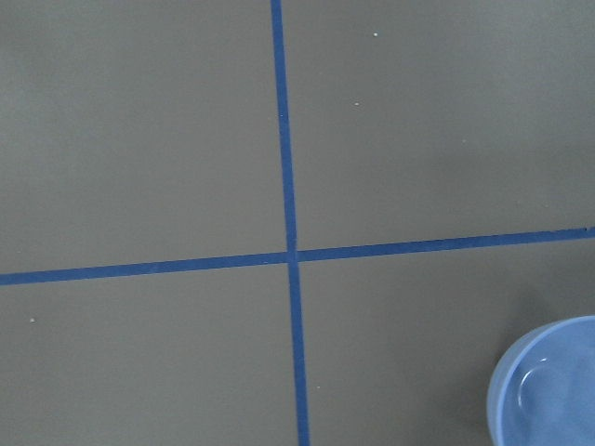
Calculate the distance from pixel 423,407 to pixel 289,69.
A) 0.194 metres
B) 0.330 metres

B) 0.330 metres

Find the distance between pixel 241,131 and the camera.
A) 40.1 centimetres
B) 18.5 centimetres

A) 40.1 centimetres

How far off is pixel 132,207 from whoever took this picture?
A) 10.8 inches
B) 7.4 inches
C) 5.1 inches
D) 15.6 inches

D) 15.6 inches

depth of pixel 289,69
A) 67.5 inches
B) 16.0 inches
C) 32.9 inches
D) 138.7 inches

B) 16.0 inches

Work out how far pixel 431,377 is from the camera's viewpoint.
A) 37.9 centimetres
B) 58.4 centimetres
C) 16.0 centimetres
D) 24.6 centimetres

A) 37.9 centimetres

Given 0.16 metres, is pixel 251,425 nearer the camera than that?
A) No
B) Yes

A) No

